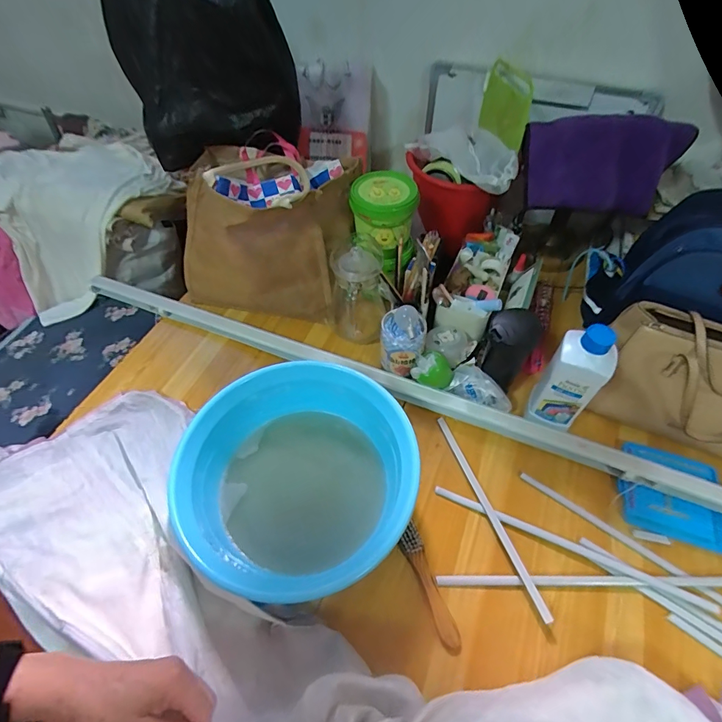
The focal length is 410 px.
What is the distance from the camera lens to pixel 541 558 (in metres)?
0.625

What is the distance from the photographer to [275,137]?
32.82 inches

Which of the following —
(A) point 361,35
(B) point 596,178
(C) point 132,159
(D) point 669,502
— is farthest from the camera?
(C) point 132,159

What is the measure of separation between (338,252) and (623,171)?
54.2cm

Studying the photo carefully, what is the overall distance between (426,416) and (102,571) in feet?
1.839

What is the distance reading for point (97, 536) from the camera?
2.011 ft

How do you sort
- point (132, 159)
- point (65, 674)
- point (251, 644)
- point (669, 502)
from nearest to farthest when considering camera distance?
point (65, 674)
point (251, 644)
point (669, 502)
point (132, 159)

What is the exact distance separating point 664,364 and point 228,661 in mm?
765

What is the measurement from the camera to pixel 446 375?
0.779 m

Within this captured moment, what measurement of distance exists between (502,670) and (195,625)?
40.5cm

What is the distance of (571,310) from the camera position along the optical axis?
94.0cm

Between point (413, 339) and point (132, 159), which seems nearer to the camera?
point (413, 339)

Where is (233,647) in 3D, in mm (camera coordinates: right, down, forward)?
(-168, 376, 541)

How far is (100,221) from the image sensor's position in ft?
3.282

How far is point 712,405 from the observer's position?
2.100ft

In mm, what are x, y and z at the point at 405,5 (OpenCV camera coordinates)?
(91, -725, 842)

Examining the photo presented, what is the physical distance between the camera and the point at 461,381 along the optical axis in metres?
0.753

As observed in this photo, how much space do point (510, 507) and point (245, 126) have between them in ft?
2.771

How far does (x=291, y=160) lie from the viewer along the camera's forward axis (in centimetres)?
84.3

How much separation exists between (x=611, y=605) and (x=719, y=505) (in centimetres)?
25.1

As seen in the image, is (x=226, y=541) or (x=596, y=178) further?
(x=596, y=178)

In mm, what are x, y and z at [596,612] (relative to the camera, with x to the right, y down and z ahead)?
(331, 354, 580)

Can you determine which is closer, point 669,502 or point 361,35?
point 669,502
